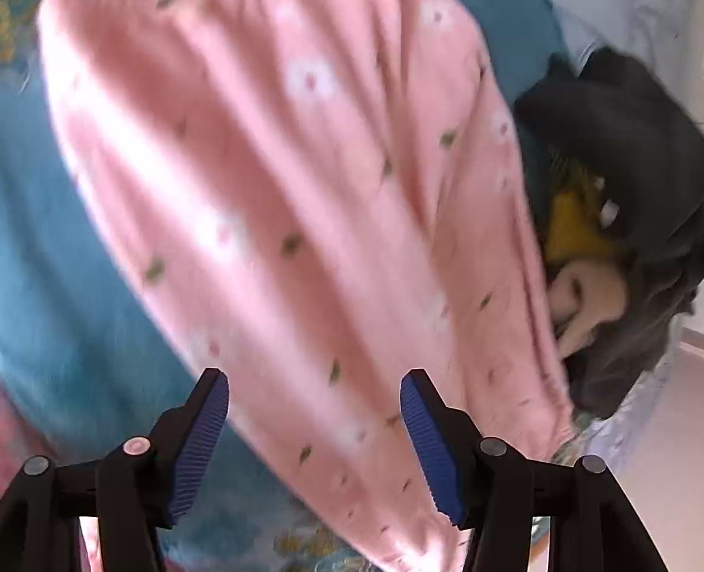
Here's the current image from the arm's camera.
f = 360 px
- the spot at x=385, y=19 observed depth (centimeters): 22.8
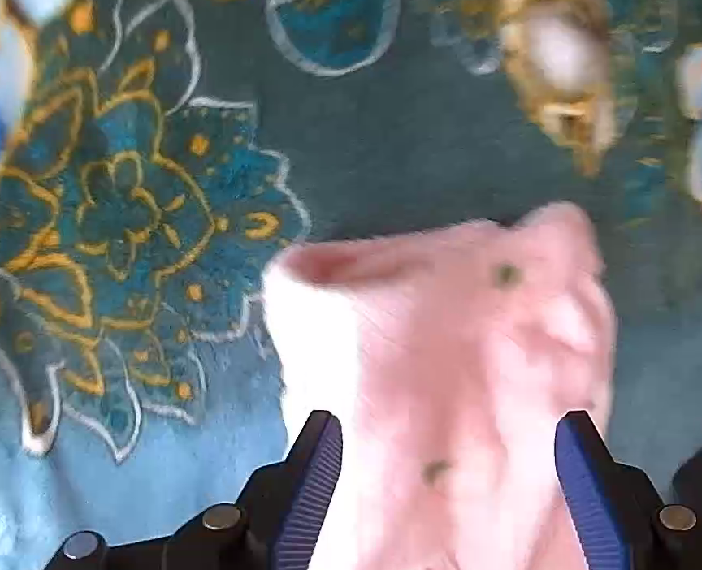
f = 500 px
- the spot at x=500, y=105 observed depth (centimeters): 22.4
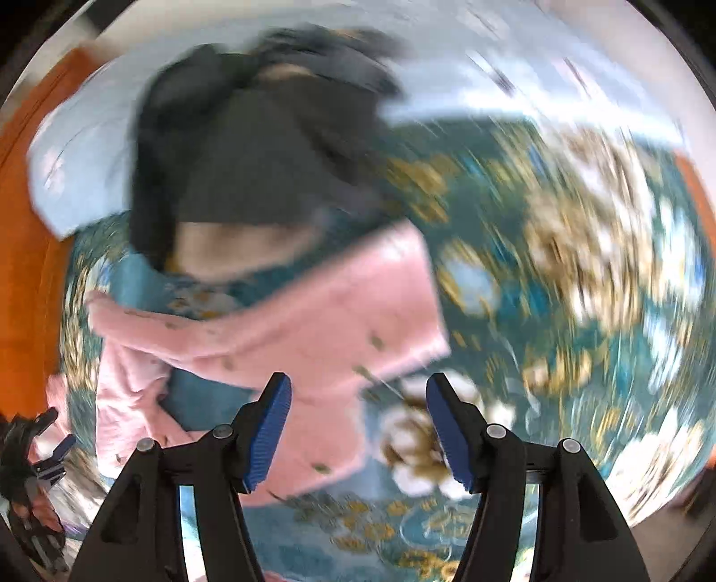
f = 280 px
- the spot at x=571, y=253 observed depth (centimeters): 29.0
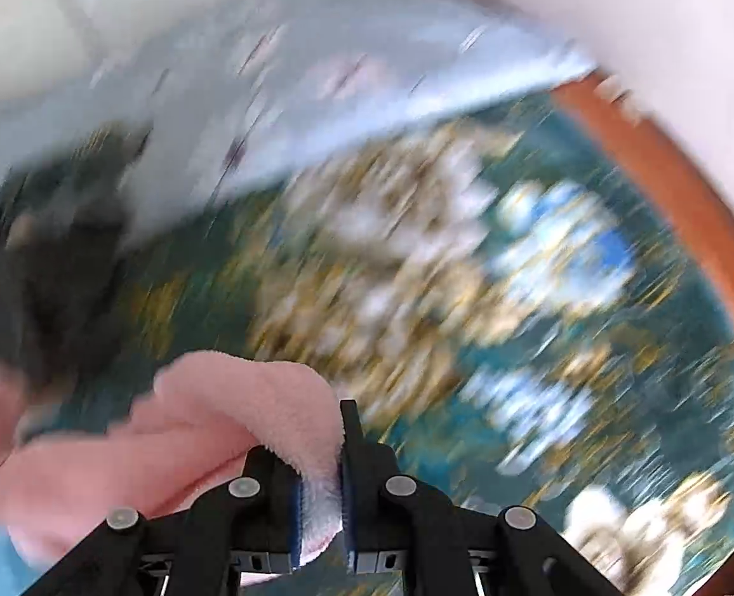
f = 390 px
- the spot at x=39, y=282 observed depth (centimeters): 36.5
